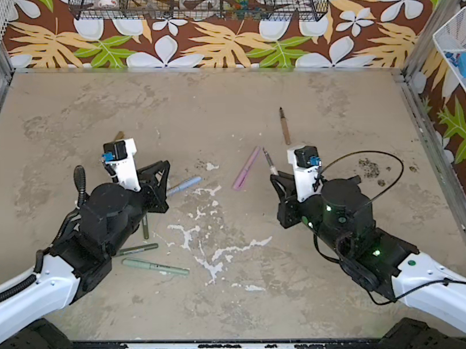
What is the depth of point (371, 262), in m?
0.60
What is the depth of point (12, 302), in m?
0.51
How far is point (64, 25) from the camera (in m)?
1.15
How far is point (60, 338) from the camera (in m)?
0.67
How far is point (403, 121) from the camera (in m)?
1.13
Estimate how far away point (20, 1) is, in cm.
107.7
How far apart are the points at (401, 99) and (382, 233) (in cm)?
65.1
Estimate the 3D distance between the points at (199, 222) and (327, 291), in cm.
29.4
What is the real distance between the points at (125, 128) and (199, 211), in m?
0.30
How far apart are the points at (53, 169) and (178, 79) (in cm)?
42.4
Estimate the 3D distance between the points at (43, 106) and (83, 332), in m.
0.60
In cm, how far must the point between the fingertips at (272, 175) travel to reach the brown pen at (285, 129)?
29.8
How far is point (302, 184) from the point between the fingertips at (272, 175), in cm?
11.1
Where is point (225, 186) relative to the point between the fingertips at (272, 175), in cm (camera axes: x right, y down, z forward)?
-7.8, 5.0, 16.5
